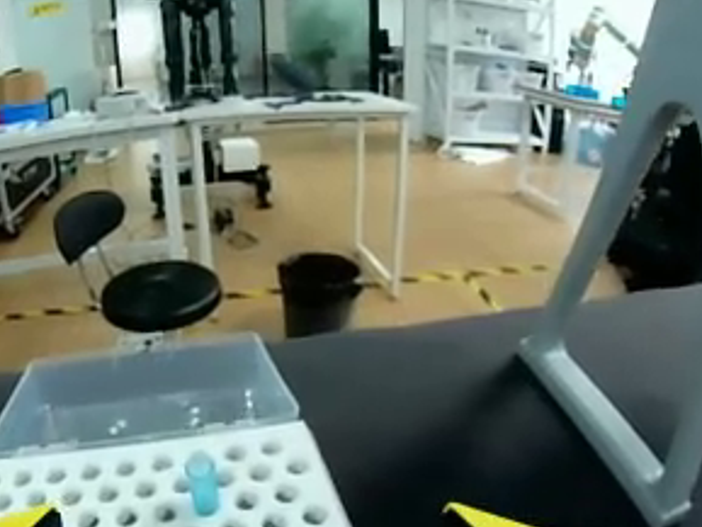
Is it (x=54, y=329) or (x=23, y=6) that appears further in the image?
(x=23, y=6)

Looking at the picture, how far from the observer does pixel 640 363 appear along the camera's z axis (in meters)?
0.355

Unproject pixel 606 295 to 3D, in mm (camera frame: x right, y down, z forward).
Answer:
(1196, 112, 2197)

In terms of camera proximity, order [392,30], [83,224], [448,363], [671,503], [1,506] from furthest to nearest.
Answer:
1. [392,30]
2. [83,224]
3. [448,363]
4. [671,503]
5. [1,506]

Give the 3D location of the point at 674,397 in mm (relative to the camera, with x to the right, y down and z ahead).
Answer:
(244, 87, 318)

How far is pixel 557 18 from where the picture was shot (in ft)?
14.557

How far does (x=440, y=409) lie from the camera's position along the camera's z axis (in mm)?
297

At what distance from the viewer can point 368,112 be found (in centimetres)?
163.2

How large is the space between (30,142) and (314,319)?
1041 mm

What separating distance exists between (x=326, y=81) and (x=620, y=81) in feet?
10.533

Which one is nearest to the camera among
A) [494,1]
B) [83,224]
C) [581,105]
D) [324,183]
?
[83,224]

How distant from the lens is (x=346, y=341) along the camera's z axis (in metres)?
0.356

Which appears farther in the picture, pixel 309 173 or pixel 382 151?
pixel 382 151

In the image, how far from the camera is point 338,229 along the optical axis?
271.4 centimetres

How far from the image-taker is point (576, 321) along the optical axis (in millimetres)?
404

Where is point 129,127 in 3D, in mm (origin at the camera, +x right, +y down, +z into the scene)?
(-647, -428, 1422)

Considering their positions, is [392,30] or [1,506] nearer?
[1,506]

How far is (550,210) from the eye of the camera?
3.209m

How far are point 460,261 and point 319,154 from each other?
2154 millimetres

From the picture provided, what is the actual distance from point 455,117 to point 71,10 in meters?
4.057

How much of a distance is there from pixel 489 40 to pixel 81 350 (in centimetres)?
426.9

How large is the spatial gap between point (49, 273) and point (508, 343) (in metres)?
2.295

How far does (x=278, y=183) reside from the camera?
3423 mm
